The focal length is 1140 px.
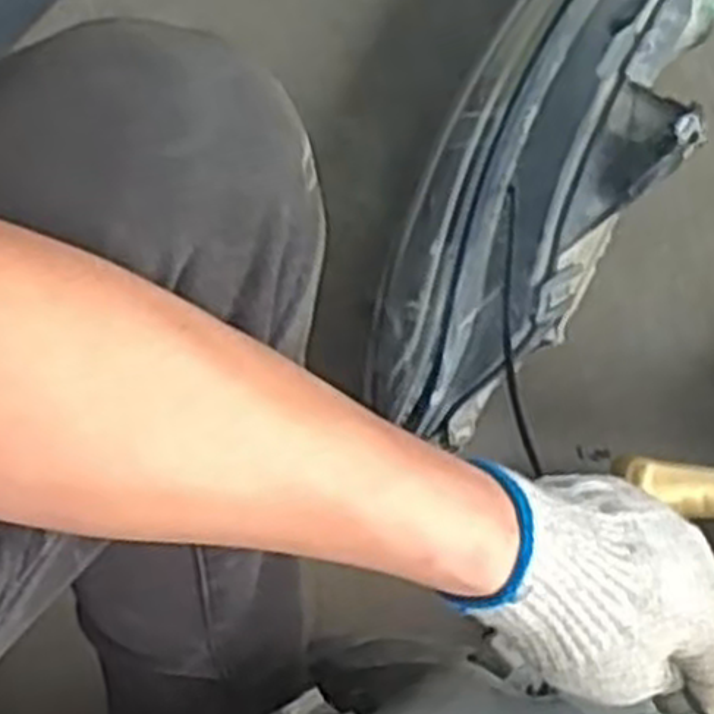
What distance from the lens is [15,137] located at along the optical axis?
14.35 inches

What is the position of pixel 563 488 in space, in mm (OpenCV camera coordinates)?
(81, 51, 439)

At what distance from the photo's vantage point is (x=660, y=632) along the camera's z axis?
16.18 inches

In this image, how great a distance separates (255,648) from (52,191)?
0.25 meters

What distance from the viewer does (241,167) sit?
37.4 cm

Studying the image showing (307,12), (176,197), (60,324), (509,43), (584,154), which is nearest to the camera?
(60,324)

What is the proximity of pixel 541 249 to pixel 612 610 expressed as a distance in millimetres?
313

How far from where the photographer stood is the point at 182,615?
0.48 m

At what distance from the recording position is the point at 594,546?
409 millimetres

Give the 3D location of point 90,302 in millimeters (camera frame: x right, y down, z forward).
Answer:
(-73, -15, 321)

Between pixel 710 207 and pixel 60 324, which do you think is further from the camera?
pixel 710 207

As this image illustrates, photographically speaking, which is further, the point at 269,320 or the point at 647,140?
the point at 647,140

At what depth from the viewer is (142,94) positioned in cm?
36.5

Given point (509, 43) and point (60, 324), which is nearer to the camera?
point (60, 324)

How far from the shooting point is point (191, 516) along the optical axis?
345 mm

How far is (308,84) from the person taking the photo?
87.1cm

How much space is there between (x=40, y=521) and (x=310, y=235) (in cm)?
13.7

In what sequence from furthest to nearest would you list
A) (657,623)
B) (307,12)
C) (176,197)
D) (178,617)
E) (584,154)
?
(307,12) > (584,154) > (178,617) > (657,623) > (176,197)

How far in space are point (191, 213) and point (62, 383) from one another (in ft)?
0.27

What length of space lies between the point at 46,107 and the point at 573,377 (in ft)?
1.58

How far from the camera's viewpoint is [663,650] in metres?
0.41

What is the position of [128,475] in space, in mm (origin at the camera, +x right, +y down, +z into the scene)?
(-64, 34, 329)

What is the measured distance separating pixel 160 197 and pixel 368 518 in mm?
119
